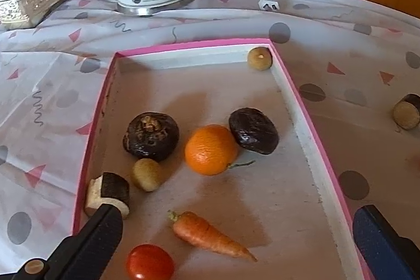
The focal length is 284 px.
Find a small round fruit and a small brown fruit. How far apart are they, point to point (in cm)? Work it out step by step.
Small round fruit: pixel (261, 57), depth ≈ 31.2 cm
Small brown fruit: pixel (147, 174), depth ≈ 20.2 cm
Difference across the image ≈ 14.6 cm
Depth difference = 31.2 - 20.2 = 11.0 cm
Total distance = sqrt(difference across the image^2 + depth difference^2) = sqrt(14.6^2 + 11.0^2) = 18.3 cm
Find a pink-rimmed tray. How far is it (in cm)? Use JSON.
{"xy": [303, 120], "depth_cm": 24.5}
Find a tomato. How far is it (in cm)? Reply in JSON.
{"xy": [148, 264], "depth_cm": 15.4}
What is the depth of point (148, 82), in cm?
30.7
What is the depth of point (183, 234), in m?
0.174
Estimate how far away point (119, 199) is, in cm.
18.0
